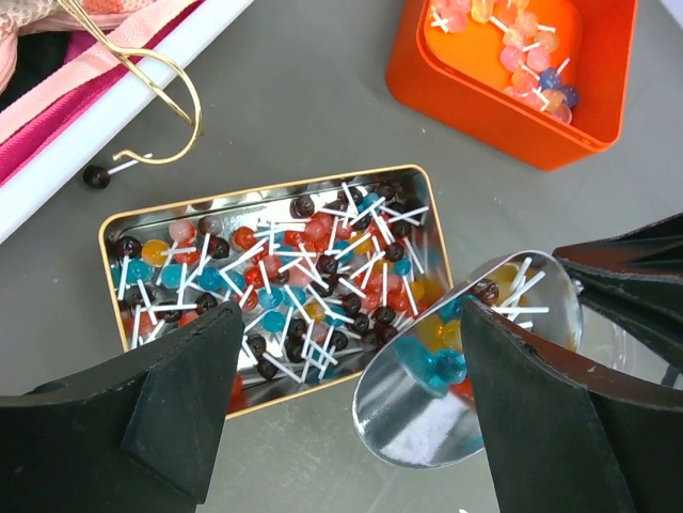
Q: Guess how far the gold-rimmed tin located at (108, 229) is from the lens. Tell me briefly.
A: About 21.0cm.
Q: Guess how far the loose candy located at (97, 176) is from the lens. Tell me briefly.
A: About 24.6cm.
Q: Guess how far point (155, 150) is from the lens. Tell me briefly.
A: About 26.8cm.
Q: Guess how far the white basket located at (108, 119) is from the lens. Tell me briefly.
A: About 16.5cm.
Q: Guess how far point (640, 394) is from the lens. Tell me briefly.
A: About 6.6cm.
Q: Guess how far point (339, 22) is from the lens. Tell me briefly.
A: About 32.4cm.
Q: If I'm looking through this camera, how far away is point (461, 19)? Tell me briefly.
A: It's roughly 35.6cm from the lens.
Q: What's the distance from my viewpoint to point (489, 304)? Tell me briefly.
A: 19.8cm, roughly.
